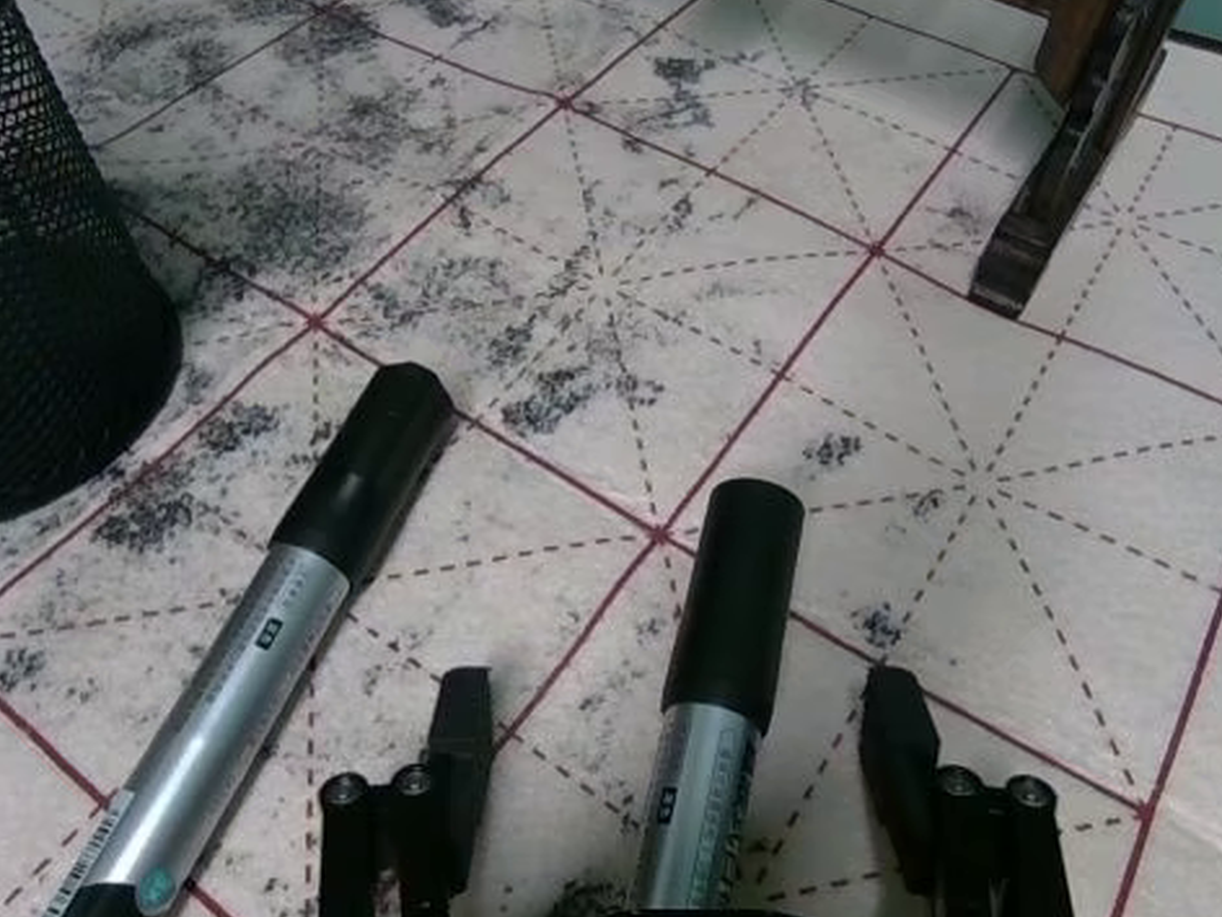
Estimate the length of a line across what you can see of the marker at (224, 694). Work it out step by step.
Actual size ≈ 1.6 cm
Endpoints: (195, 676), (274, 725)
Apparent size = √((274 - 195)² + (725 - 676)²) = 93 px
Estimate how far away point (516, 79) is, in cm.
31.2
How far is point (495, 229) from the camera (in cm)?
27.1
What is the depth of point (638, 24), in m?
0.33
